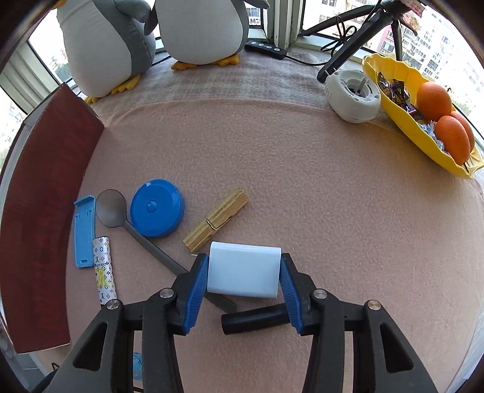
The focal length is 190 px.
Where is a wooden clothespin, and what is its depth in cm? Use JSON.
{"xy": [234, 202], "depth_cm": 13.9}
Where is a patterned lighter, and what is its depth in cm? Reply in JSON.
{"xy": [101, 250], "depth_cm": 13.7}
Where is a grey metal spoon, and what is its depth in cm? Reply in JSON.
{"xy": [109, 202], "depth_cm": 15.1}
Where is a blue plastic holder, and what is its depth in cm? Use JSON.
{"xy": [84, 206], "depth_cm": 15.9}
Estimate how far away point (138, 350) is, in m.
0.118
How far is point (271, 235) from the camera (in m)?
0.143
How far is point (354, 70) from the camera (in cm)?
13.0
